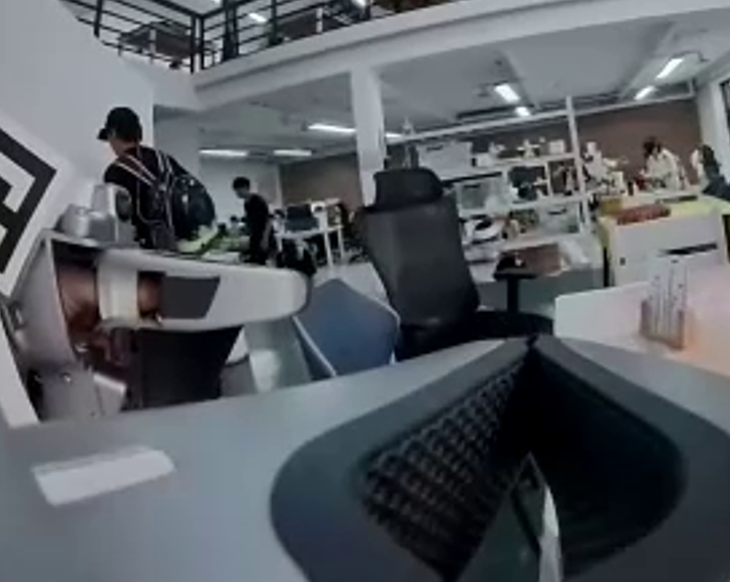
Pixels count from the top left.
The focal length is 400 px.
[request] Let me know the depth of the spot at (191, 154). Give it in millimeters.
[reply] Somewhere near 6254 mm.
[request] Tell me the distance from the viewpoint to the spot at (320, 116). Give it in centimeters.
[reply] That's 624.4 cm.
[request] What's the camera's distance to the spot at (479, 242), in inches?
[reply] Maybe 151.6 in.
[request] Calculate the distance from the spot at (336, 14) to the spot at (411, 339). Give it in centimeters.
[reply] 414.7 cm
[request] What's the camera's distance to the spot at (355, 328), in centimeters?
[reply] Its depth is about 129.3 cm.
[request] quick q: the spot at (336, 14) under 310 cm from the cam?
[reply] No.
